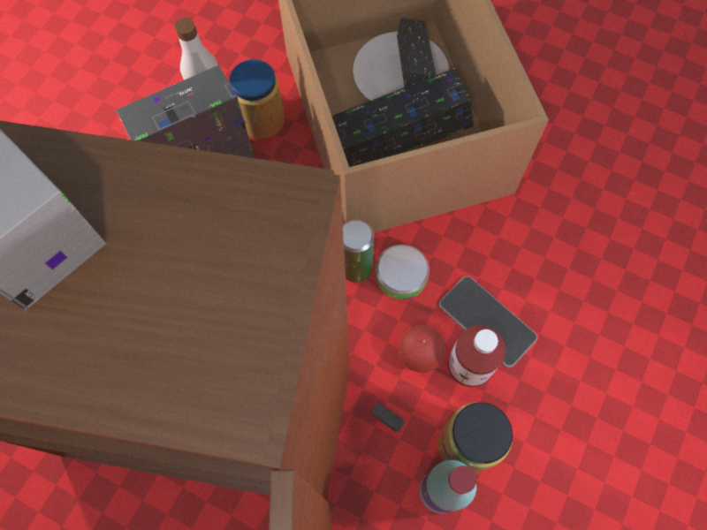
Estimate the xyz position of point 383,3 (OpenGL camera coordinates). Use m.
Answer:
(0.055, 0.470, -1.196)

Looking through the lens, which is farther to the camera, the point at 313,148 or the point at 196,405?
the point at 313,148

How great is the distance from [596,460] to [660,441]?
0.102 m

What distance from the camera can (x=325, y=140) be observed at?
101.9 centimetres

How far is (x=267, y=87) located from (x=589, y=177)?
1.869 feet

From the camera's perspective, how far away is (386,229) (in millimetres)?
1121

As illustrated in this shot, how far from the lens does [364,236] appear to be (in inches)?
38.17

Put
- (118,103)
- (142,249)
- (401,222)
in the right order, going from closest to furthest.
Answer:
1. (142,249)
2. (401,222)
3. (118,103)

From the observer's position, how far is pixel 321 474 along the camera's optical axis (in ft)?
2.496

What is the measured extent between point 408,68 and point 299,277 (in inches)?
29.56

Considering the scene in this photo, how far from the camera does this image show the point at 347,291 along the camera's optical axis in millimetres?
1080

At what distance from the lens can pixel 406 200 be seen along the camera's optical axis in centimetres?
104.4

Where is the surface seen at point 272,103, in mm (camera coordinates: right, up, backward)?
(-134, 268, -1108)

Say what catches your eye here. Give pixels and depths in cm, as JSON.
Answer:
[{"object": "bottle", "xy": [448, 487], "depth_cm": 77.5}, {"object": "box", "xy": [405, 119], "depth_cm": 106.4}, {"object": "jar", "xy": [476, 436], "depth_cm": 85.0}]

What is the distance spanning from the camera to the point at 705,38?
1.265 metres

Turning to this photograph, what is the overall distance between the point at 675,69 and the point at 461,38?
16.47 inches

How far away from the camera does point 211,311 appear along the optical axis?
0.433 metres

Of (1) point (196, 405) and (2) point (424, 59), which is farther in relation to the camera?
(2) point (424, 59)
